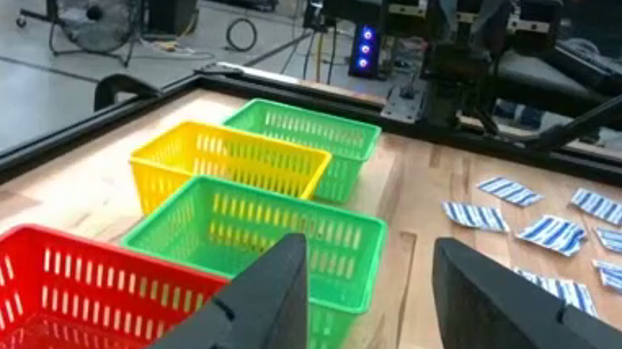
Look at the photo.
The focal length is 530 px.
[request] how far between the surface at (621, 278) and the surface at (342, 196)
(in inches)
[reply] 11.0 in
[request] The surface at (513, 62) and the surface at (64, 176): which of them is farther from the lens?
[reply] the surface at (513, 62)
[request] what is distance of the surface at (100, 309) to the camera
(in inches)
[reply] 13.0 in
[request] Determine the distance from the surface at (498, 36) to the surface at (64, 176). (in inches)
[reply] 18.2 in
